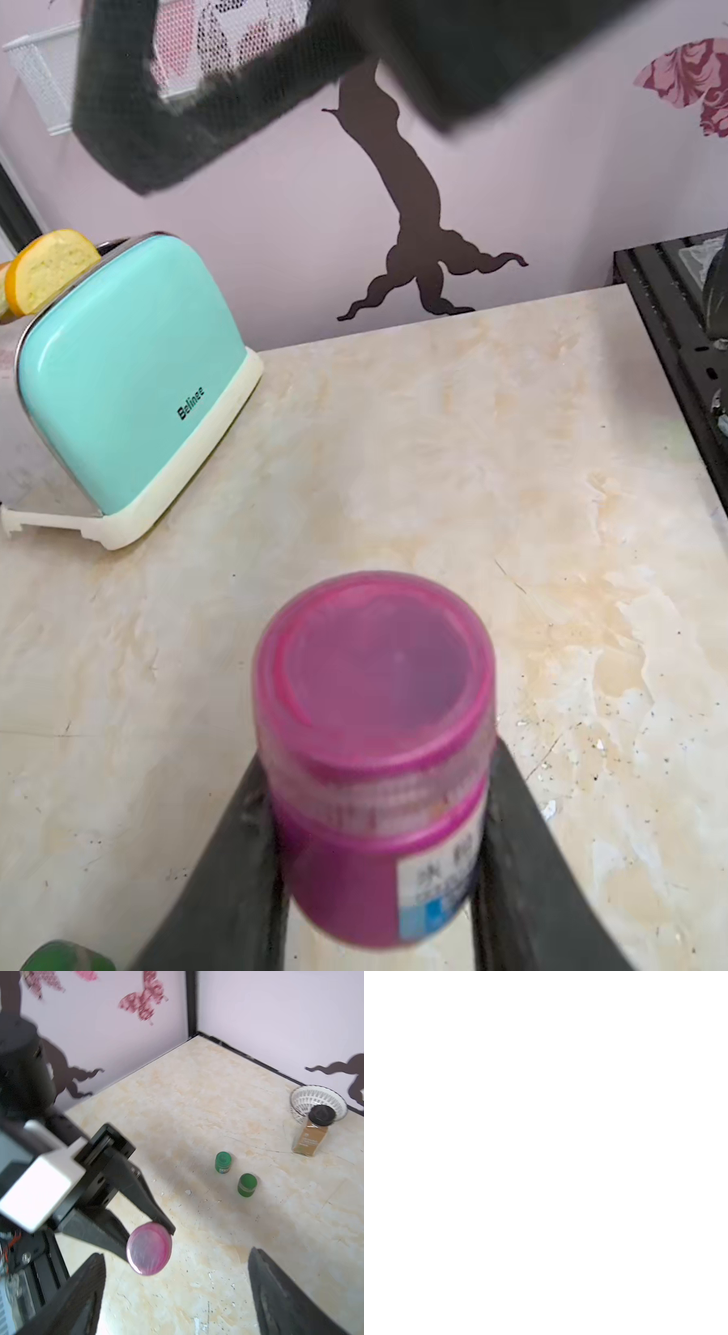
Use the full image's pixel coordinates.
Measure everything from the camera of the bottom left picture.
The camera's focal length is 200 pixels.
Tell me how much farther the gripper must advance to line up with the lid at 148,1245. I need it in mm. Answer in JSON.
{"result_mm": 42}
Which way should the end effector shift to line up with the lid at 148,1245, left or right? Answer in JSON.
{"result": "left"}
